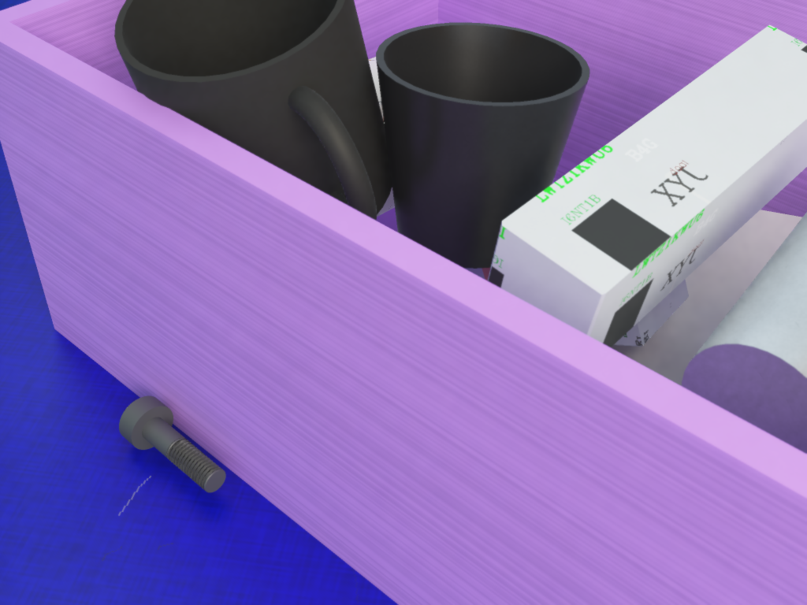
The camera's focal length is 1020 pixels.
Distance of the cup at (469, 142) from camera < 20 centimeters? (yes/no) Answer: no
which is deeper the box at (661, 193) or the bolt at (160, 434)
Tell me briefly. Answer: Probably the bolt.
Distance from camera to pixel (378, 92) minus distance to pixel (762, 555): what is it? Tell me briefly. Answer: By about 24.1 centimeters.
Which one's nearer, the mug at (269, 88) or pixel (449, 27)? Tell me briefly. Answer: Going with the mug at (269, 88).
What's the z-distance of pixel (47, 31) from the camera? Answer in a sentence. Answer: I'd estimate 44.4 centimeters.
